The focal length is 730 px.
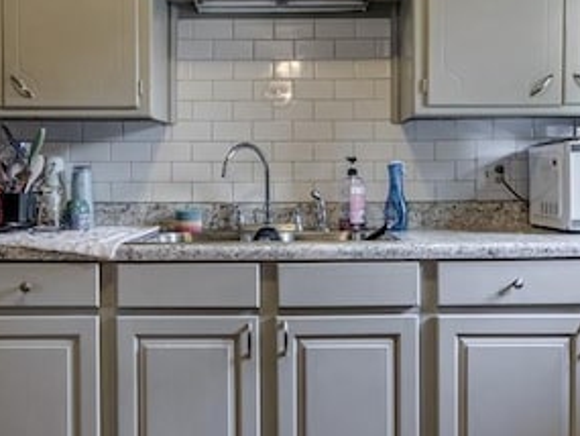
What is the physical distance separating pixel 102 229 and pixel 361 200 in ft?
3.14

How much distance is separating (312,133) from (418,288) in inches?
34.1

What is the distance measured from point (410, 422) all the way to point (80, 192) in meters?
1.40

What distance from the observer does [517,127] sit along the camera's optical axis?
9.23ft

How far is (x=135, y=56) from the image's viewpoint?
2474mm

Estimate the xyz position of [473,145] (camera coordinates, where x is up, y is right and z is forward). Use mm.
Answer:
(282, 706, 2818)

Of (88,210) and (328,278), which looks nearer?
(328,278)

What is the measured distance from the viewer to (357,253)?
2190mm

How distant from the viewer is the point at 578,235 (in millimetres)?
2396

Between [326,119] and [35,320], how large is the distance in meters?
1.29

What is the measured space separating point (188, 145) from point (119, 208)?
360mm

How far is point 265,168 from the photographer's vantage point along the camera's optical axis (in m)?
2.82

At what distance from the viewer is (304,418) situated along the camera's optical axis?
2.23 meters

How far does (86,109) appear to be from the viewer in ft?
8.20

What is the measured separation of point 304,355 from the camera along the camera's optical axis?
2222mm

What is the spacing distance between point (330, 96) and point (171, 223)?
0.78 m

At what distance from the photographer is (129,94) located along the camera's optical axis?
2.49 m

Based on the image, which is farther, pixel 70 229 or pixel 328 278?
pixel 70 229

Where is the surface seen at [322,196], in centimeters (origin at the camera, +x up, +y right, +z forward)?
(9, 13, 282)

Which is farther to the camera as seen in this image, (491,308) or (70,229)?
(70,229)

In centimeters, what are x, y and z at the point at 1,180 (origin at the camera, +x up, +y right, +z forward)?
(14, -101, 255)
